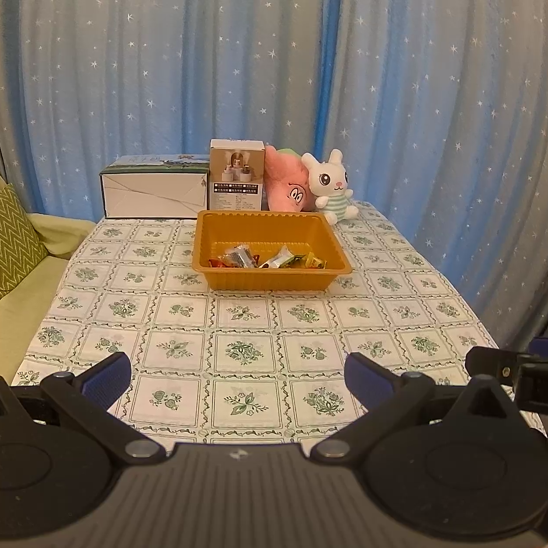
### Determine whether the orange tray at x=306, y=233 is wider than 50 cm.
no

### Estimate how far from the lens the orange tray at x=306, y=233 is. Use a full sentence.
The orange tray at x=306, y=233 appears at a camera distance of 70.6 cm.

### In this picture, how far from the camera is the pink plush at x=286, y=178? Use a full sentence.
The range from the camera to the pink plush at x=286, y=178 is 80.3 cm.

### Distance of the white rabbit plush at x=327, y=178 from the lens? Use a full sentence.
The scene depth at the white rabbit plush at x=327, y=178 is 76.7 cm.

